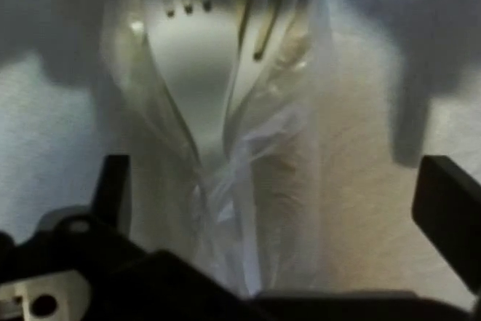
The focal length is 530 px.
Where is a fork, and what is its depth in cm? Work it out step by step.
Location: (191, 22)
Edges: (147, 45), (238, 26)
Span in pixels = sqrt((238 - 147)**2 + (45 - 26)**2) = 93 px
True span ~ 2.5 cm
Distance from the camera = focal length * true span / span in pixels = 530 * 2.5 / 93 = 14.2 cm
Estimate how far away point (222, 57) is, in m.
0.147
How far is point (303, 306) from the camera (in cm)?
9.3
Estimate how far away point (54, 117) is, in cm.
15.9
